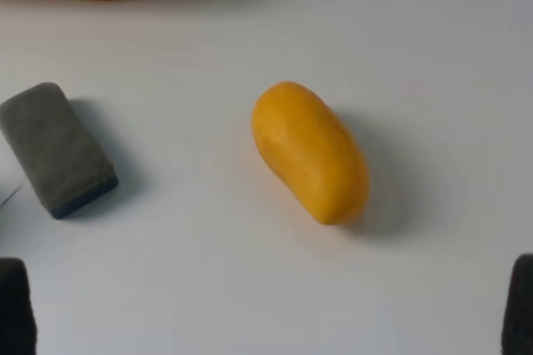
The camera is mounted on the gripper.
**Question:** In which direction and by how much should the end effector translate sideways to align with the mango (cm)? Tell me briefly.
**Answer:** Just about 4.5 centimetres right.

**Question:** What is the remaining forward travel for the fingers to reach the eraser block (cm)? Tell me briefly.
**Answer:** Roughly 30.7 centimetres ahead of the tips.

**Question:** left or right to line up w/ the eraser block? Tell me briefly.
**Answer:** That's left.

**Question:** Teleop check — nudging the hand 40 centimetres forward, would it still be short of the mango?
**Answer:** No

